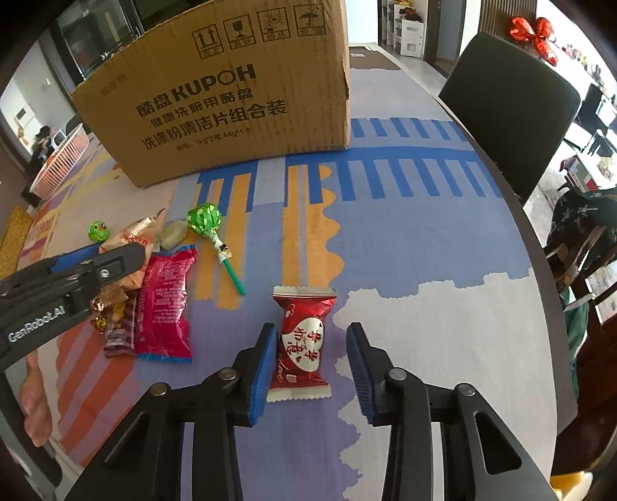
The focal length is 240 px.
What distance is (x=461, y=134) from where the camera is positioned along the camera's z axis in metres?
0.196

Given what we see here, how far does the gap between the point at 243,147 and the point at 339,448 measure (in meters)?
0.231

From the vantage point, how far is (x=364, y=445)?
0.103 metres

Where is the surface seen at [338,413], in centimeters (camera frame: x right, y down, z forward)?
(1.5, 8.2, 11.3)

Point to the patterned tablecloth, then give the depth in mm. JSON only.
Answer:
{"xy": [405, 239], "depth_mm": 152}

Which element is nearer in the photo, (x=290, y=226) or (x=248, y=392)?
(x=248, y=392)

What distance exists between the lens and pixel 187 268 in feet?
0.480

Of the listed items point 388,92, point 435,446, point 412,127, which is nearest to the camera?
point 435,446

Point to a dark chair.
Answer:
(513, 112)

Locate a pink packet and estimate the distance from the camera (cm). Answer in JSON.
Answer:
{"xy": [166, 305], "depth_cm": 13.3}

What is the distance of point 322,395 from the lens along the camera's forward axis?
11.5cm

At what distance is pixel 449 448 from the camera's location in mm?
51

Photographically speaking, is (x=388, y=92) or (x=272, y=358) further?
(x=388, y=92)

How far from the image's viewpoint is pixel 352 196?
171 millimetres

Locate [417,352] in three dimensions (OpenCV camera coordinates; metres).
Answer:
(0.061, 0.051, 0.122)

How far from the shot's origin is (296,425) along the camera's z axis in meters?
0.112

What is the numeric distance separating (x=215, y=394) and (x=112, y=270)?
0.099 meters

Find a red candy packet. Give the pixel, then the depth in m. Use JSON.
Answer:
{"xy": [303, 339], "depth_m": 0.114}

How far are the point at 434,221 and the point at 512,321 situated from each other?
9.4 cm

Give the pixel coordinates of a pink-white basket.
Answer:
[58,166]

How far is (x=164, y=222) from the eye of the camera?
0.607 feet

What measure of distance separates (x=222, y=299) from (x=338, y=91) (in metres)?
0.165
